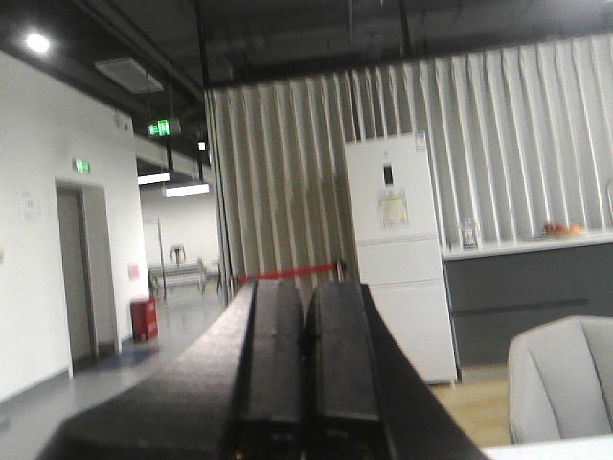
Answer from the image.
the depth at the spot at pixel (273, 375)? (Unit: centimeters) 8.0
Which is at less depth: the spot at pixel (255, 396) or the spot at pixel (374, 196)? spot at pixel (255, 396)
Is the spot at pixel (587, 411) more in the foreground than the spot at pixel (551, 284)? Return a boolean. true
Estimate the camera's range to the spot at pixel (220, 445). (Unit: centimeters) 6.2
The spot at pixel (565, 72) is how far from the camera? (Unit: centimeters) 381.3
How far apart, point to point, are the spot at pixel (273, 375) and the spot at pixel (374, 196)? (Unit: centimeters) 328.7
